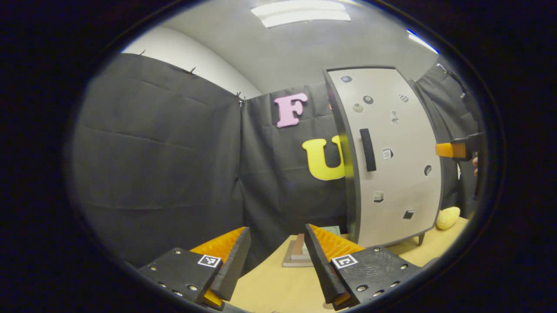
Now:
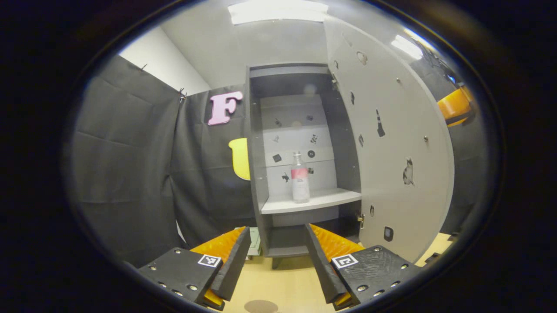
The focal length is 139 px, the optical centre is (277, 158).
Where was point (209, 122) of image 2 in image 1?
[278, 124]
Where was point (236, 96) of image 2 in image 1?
[301, 98]
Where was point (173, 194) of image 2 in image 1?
[243, 197]
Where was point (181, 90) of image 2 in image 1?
[238, 94]
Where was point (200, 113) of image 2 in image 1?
[267, 116]
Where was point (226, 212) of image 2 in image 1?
[299, 213]
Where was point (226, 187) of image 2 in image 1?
[301, 188]
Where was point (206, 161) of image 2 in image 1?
[279, 162]
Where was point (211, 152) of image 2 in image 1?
[284, 154]
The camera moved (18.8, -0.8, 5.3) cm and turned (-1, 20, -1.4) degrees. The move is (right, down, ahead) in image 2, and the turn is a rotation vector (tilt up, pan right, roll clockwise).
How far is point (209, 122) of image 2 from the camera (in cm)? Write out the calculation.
In image 1: (278, 124)
Lens distortion: too large to triangulate
Estimated depth ≈ 101.5 cm
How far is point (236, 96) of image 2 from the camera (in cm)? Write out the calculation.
In image 1: (301, 98)
Lens distortion: too large to triangulate
Estimated depth ≈ 107.4 cm
